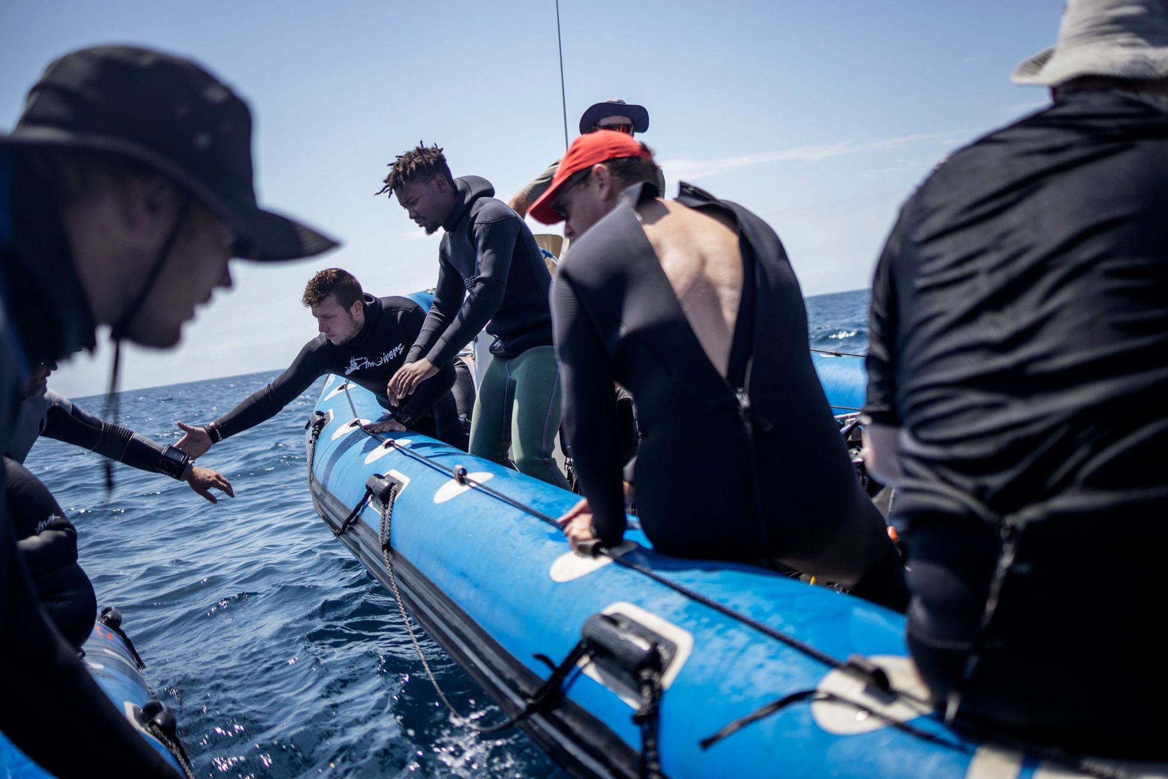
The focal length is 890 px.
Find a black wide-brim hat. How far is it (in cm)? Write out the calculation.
Pixel: (614, 111)
Edges: (581, 117), (648, 114)
Span in pixels = √((648 − 581)² + (117 − 114)²) = 67 px
Physical span ≈ 28.0 cm
Distance from the camera = focal length × physical span / span in pixels = 890 × 28.0 / 67 = 371.9 cm
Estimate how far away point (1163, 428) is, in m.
1.026
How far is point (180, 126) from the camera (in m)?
1.007
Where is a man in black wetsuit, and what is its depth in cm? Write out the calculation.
Pixel: (700, 380)
Edges: (573, 145), (896, 607)
Span in pixels = √((896 − 573)² + (607 − 145)²) = 564 px
Physical span ≈ 104.7 cm
Distance from the camera = focal length × physical span / span in pixels = 890 × 104.7 / 564 = 165.2 cm
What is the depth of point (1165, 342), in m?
1.033
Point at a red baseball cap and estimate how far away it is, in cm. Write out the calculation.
Pixel: (584, 161)
Edges: (528, 213), (625, 133)
Span in pixels = √((625 − 528)² + (213 − 133)²) = 126 px
Physical span ≈ 26.3 cm
Distance from the camera = focal length × physical span / span in pixels = 890 × 26.3 / 126 = 185.8 cm
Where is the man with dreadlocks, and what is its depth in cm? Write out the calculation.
Pixel: (487, 300)
Edges: (434, 146), (536, 478)
Span in pixels = √((536 − 434)² + (478 − 146)²) = 347 px
Physical span ≈ 119.0 cm
Distance from the camera = focal length × physical span / span in pixels = 890 × 119.0 / 347 = 305.2 cm
